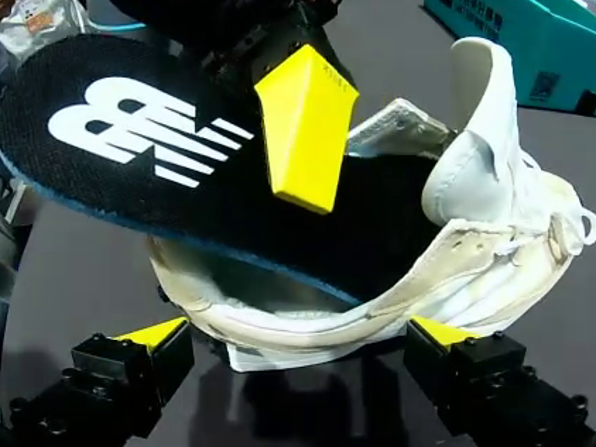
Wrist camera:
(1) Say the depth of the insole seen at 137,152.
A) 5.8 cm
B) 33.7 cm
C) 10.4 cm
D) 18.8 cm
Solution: A
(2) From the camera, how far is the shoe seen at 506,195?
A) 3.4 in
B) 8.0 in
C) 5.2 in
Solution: A
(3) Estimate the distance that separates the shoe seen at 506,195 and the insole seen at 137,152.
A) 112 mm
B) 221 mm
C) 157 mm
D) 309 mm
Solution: A
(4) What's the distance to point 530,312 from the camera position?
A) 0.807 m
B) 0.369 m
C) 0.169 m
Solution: C
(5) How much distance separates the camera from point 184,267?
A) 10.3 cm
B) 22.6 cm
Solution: A
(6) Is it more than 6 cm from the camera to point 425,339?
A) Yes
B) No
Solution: A
